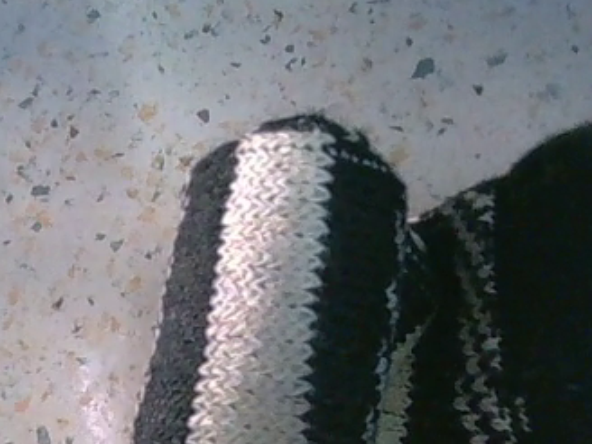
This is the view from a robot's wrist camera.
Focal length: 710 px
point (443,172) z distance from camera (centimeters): 12
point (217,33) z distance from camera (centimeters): 14
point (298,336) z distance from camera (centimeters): 7
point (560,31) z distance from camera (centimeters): 13
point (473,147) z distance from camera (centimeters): 12
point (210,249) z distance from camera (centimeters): 8
